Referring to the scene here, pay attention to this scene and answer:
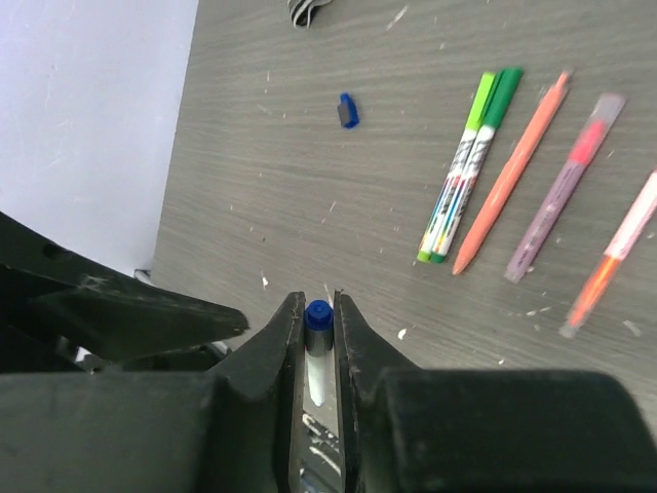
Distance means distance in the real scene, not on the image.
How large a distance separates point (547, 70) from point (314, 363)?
24.1cm

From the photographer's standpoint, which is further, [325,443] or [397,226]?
[325,443]

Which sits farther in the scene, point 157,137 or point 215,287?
point 157,137

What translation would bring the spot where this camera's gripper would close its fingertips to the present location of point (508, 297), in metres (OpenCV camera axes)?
(0.125, 0.013, 0.115)

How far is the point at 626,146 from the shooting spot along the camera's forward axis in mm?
224

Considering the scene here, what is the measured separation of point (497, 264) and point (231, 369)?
236 millimetres

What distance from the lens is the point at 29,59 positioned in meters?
0.559

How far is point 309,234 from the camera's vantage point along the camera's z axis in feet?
1.345

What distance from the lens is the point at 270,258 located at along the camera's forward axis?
0.454 m

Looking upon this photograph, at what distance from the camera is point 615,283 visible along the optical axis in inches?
8.79

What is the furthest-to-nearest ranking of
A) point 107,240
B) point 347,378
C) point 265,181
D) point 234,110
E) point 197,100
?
point 107,240
point 197,100
point 234,110
point 265,181
point 347,378

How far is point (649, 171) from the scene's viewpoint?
8.51 inches

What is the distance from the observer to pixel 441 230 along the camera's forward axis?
0.294 metres

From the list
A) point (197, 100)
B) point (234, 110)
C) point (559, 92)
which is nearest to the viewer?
point (559, 92)

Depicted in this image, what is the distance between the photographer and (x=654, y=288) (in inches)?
8.31

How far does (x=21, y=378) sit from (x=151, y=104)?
73.7 cm

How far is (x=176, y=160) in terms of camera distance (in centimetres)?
65.6

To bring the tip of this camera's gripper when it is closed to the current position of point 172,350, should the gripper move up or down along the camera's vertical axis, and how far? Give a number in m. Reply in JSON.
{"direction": "down", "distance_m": 0.028}

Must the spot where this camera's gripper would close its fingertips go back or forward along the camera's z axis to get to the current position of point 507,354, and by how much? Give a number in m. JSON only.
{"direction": "forward", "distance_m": 0.113}

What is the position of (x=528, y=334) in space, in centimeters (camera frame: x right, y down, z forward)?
(13.0, 5.3, 25.4)

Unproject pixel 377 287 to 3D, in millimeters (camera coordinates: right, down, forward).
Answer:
(46, 30, 344)

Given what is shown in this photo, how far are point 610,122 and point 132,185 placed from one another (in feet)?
2.202

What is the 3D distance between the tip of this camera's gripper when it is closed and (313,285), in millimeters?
251

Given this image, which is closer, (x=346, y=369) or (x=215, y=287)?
(x=346, y=369)

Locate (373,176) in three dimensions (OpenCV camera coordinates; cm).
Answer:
(4.4, -6.6, 35.5)

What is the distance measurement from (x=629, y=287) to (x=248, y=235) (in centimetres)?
37.5

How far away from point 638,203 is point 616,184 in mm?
18
